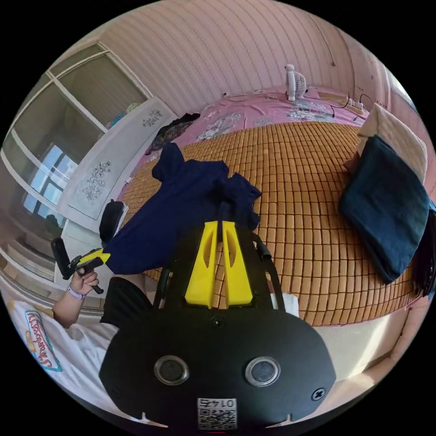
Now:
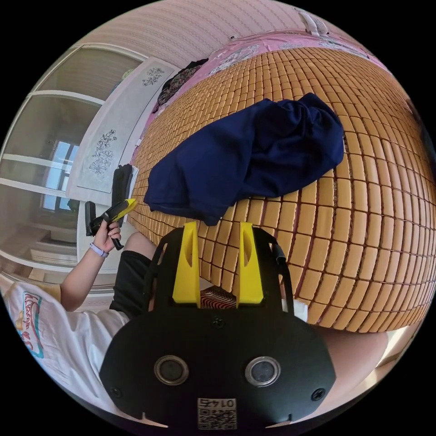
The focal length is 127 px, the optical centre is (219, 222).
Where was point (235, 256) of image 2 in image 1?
hidden
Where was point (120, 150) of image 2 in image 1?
[112, 182]
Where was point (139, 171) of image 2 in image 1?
[129, 210]
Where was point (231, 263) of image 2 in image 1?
hidden
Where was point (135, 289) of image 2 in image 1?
[125, 305]
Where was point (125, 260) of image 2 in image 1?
[115, 284]
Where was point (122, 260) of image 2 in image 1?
[111, 285]
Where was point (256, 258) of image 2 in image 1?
moved
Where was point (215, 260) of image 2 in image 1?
hidden
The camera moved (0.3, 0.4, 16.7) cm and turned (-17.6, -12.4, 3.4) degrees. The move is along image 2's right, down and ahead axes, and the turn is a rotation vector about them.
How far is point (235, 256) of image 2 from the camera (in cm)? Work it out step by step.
Same point in image 1: hidden, so can't triangulate
Depth by eye ≈ 17.1 cm
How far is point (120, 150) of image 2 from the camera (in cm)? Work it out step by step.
Same point in image 1: (112, 182)
Lens distortion: too large to triangulate
Depth by eye ≈ 71.8 cm
